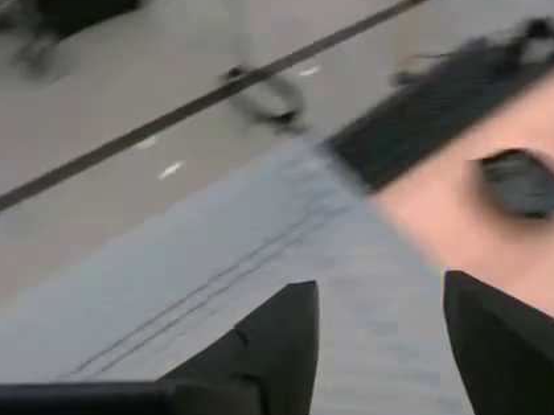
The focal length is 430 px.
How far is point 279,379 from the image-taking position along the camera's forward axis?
0.067 meters

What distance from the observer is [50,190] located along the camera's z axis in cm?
160.0

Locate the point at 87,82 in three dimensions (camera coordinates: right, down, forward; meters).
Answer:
(-0.776, -0.520, 1.908)

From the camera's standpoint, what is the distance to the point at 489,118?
478 millimetres

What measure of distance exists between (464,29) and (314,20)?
27.75 inches

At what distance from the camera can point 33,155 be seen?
1708 millimetres

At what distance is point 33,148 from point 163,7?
94.5 centimetres

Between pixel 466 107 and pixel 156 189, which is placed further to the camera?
pixel 156 189

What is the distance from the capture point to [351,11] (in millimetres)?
2026

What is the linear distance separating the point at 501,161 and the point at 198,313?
1.074ft

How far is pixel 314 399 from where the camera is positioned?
335 mm

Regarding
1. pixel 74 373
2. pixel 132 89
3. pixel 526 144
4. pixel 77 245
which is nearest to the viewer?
pixel 74 373

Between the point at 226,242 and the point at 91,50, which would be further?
the point at 91,50

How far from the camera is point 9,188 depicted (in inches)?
64.12

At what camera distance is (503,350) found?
7.0cm

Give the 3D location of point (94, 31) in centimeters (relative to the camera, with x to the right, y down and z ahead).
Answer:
(-82.9, -81.4, 210.7)

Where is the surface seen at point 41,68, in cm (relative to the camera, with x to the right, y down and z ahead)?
(-99.6, -59.8, 199.0)

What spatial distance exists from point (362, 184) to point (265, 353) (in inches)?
14.97

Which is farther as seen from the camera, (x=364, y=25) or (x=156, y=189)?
(x=364, y=25)

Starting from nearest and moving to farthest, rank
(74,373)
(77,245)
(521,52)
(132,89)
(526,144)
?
1. (74,373)
2. (526,144)
3. (521,52)
4. (77,245)
5. (132,89)

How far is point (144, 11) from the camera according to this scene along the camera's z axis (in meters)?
2.165

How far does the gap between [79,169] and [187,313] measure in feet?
4.640

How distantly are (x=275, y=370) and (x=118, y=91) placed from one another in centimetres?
196.8
